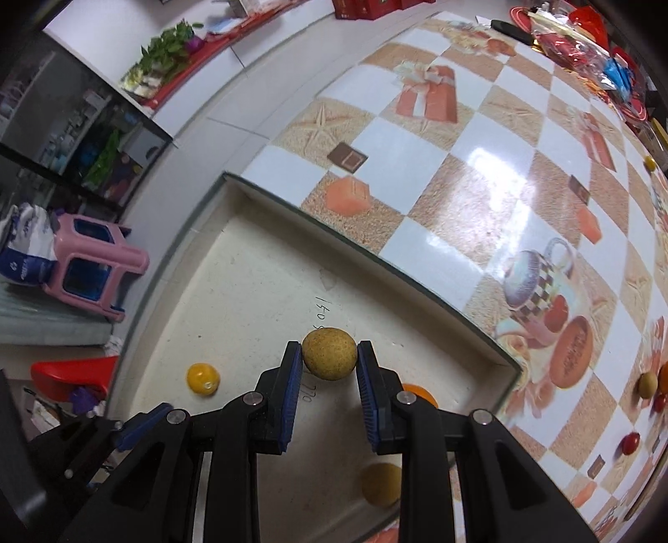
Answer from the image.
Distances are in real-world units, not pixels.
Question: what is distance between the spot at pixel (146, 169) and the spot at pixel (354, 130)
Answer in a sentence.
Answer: The spot at pixel (146, 169) and the spot at pixel (354, 130) are 1369 millimetres apart.

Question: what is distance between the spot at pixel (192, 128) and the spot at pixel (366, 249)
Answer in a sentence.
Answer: The spot at pixel (192, 128) and the spot at pixel (366, 249) are 1466 millimetres apart.

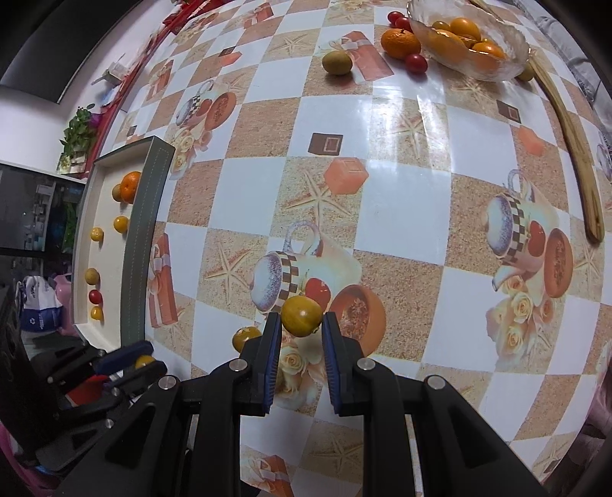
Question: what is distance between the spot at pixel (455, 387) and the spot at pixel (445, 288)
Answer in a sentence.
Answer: The spot at pixel (455, 387) and the spot at pixel (445, 288) are 74 millimetres apart.

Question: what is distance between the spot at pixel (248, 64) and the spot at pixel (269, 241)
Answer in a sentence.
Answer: The spot at pixel (248, 64) and the spot at pixel (269, 241) are 227 millimetres apart.

